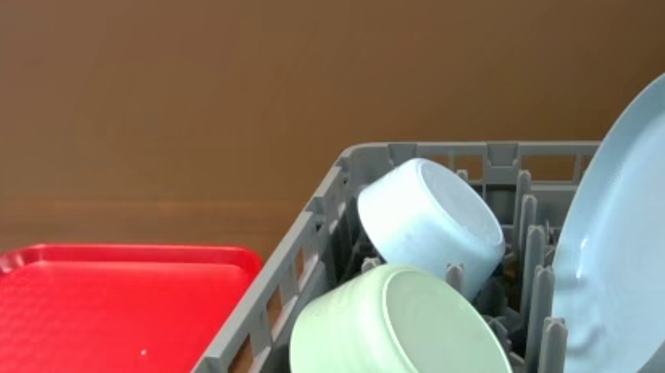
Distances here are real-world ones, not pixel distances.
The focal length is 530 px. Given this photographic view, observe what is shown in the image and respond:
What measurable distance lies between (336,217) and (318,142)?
0.670ft

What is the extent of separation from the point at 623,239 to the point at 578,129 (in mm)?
271

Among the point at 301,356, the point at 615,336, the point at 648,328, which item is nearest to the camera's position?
the point at 301,356

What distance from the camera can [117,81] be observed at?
0.656 meters

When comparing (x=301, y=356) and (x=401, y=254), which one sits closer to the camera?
(x=301, y=356)

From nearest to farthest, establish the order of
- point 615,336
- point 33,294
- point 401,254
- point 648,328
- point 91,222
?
point 648,328 < point 615,336 < point 401,254 < point 33,294 < point 91,222

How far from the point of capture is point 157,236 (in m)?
0.605

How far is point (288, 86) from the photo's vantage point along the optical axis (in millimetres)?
614

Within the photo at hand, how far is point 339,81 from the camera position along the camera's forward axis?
0.600m

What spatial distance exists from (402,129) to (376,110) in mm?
37

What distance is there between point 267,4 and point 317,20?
0.058 m

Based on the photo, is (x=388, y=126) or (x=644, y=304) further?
(x=388, y=126)

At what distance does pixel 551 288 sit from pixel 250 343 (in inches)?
7.58

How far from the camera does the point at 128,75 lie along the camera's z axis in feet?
2.135

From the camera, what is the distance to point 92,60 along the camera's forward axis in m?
0.653

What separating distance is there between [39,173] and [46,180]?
12 millimetres

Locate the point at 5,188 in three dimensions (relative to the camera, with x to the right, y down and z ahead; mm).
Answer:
(-456, 3, 753)

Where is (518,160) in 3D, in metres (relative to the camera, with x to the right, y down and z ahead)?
(0.174, -0.024, 0.481)

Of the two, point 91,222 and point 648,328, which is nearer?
point 648,328

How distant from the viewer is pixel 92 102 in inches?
26.52

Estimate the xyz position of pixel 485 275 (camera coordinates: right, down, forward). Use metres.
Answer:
(0.106, 0.062, 0.356)

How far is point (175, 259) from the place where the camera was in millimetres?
534

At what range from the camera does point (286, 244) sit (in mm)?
343
